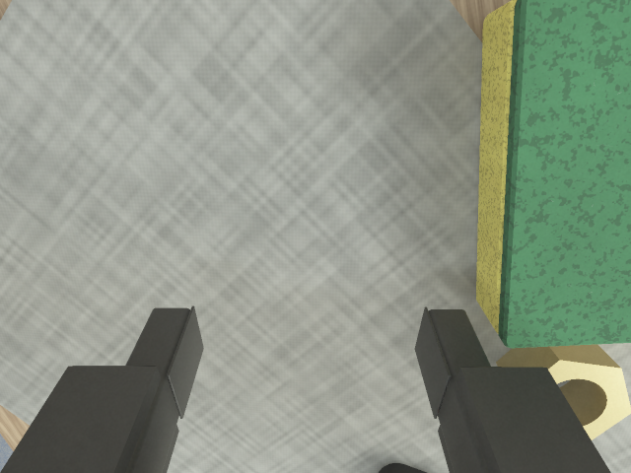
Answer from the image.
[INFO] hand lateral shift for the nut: Right by 113 mm
